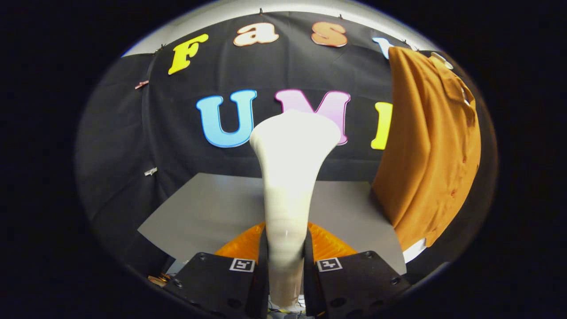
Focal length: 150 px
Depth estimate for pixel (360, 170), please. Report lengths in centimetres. Maybe 75.6 centimetres.
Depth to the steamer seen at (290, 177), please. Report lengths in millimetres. About 113 millimetres.
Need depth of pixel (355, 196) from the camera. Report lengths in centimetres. It's roughly 30.1 centimetres from the lens.
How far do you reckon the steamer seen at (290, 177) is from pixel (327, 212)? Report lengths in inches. roughly 8.1 inches
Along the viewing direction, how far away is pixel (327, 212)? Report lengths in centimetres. Looks like 27.4 centimetres.
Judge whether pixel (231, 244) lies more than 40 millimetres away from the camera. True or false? true
